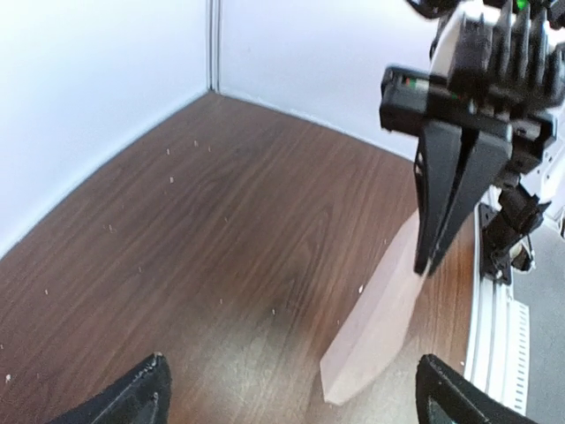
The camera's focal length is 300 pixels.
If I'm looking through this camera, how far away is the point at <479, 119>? about 12.0 centimeters
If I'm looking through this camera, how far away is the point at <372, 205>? about 50.8 centimeters
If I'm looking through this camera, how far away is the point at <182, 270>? about 38.2 centimeters
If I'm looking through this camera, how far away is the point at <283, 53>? about 63.3 centimeters
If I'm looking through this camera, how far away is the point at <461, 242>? about 47.7 centimeters
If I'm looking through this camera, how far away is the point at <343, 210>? about 49.1 centimeters
